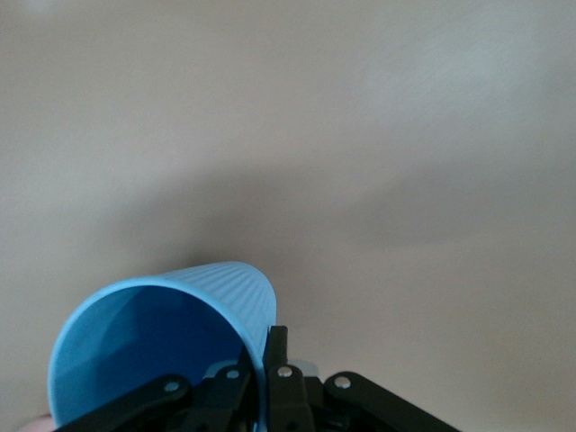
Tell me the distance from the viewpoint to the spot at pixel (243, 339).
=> About 125 millimeters.
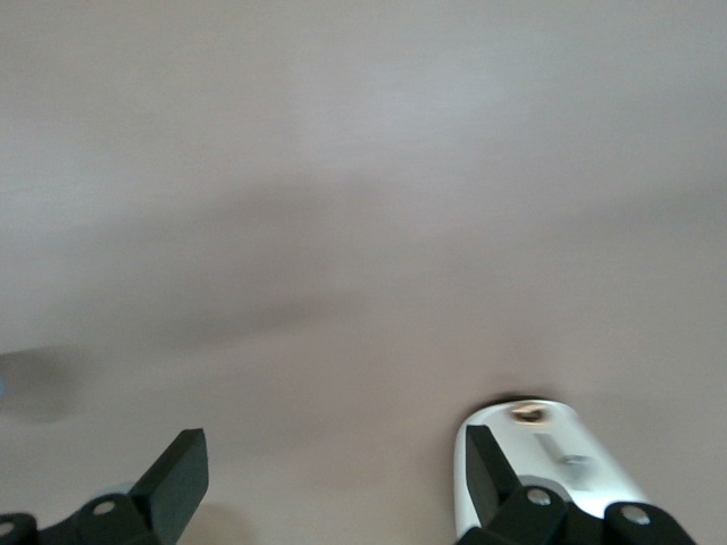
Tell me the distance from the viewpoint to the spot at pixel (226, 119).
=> About 414 millimeters.
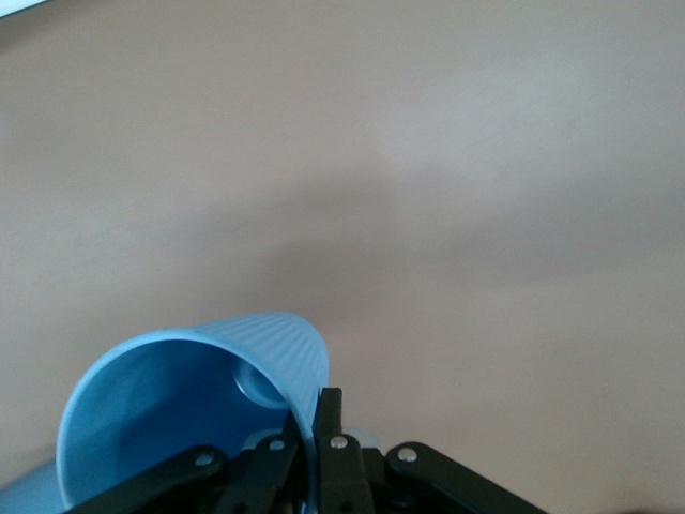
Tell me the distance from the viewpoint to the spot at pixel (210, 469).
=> About 105 millimeters.
